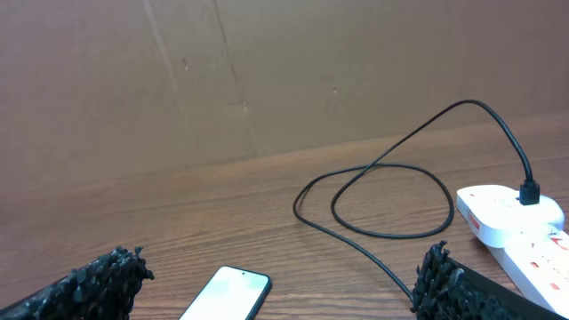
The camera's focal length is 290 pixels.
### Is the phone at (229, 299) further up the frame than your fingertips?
No.

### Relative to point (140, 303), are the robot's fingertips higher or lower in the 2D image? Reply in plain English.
In the 2D image, the robot's fingertips appear higher than point (140, 303).

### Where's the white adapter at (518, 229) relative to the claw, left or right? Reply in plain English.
The answer is right.

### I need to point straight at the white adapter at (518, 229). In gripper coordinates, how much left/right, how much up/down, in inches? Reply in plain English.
It's 8.4 inches right and 3.7 inches down in the gripper's frame.

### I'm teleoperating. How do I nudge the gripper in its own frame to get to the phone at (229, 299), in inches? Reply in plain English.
The hand-frame displacement from the fingertips to the phone at (229, 299) is 2.3 inches left, 7.8 inches down and 5.9 inches forward.

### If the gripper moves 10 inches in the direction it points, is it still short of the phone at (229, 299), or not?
No

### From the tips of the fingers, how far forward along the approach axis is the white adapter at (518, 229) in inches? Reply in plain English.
I'd say 5.4 inches.

